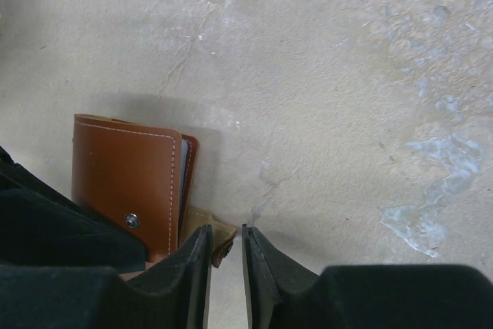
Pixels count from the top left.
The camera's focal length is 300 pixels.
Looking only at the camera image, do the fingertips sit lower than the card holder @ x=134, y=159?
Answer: Yep
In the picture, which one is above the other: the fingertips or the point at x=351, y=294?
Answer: The fingertips
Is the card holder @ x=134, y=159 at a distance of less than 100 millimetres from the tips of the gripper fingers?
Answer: Yep
